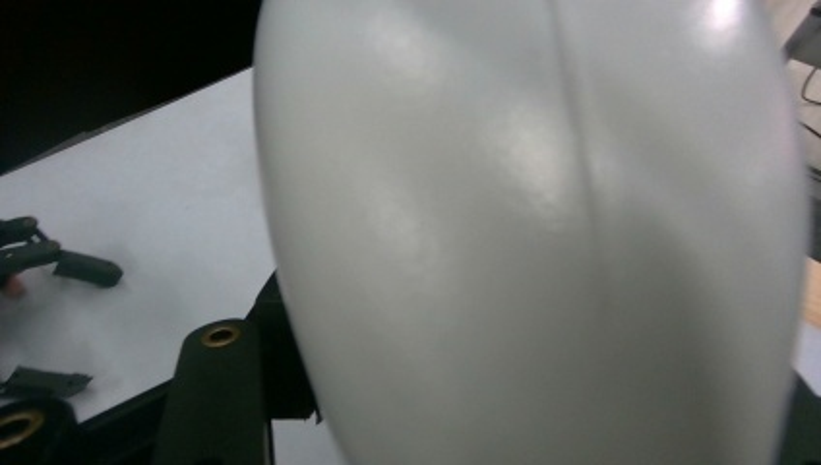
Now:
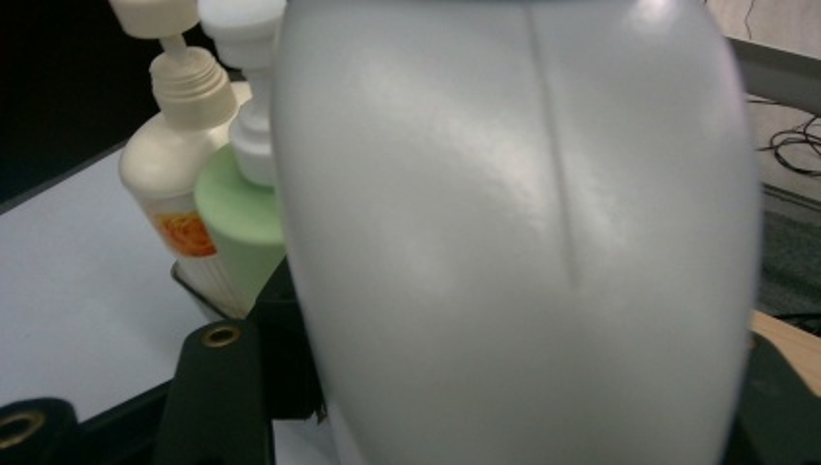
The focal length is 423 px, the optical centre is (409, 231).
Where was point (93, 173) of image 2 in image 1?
[241, 80]
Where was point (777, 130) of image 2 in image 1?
out of view
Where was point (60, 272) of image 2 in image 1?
[213, 160]
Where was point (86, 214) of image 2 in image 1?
[234, 114]
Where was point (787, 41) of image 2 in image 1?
out of view
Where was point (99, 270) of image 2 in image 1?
[246, 163]
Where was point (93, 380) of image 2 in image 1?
[241, 253]
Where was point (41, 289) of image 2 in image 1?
[198, 171]
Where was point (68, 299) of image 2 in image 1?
[220, 183]
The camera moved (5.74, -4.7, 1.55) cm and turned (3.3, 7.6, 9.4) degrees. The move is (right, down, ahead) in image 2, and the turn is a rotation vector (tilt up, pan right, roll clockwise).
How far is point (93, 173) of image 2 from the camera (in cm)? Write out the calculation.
In image 1: (241, 80)
Lens distortion: small
Corrected for the turn = (241, 80) rotated by (-3.3, -7.6, -9.4) degrees = (154, 133)
Parallax in x = 154 - 93 = 61 px
Pixels from centre = 154 - 409 = -255 px
Depth = (focal length * move right - pixels from centre * move ahead) / parallax = (423 * 5.74 - (-255) * 1.55) / 61 = (2428.02 - (-395.25)) / 61 = 2823.27 / 61 = 46.3 cm
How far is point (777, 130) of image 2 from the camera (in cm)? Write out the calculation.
In image 1: out of view, so can't triangulate
Depth: about 157.0 cm
